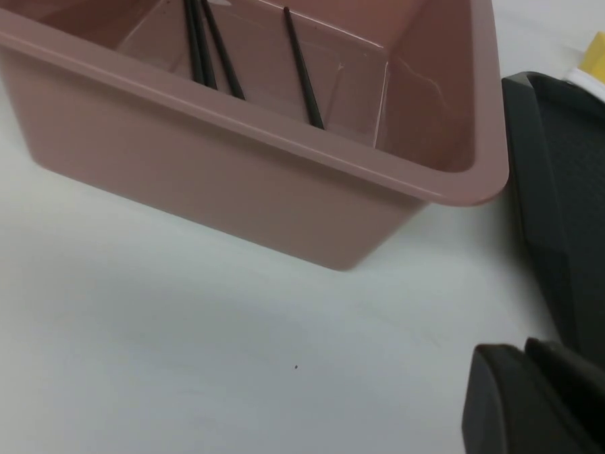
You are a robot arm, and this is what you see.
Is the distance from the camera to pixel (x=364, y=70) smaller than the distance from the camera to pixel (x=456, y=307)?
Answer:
no
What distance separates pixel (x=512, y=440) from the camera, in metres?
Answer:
0.088 meters
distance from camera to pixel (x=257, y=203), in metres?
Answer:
0.267 meters
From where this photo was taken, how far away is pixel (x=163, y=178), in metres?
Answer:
0.269 meters
